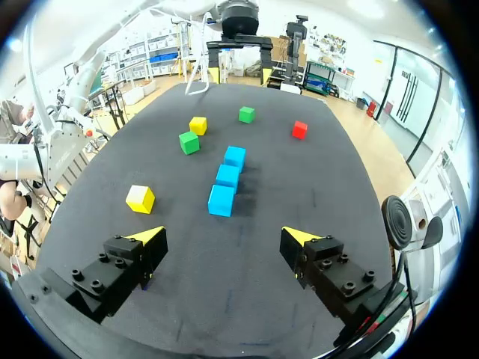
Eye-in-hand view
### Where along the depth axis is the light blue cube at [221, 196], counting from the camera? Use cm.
The depth is 20.1 cm.

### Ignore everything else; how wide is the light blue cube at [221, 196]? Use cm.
Around 2.9 cm, I'd say.

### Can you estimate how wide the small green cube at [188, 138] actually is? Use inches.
It measures about 1.4 in.

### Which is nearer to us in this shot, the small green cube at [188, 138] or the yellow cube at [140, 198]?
The closer one is the yellow cube.

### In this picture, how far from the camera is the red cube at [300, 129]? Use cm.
About 33.0 cm.

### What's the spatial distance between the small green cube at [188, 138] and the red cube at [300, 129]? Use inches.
Approximately 9.7 in.

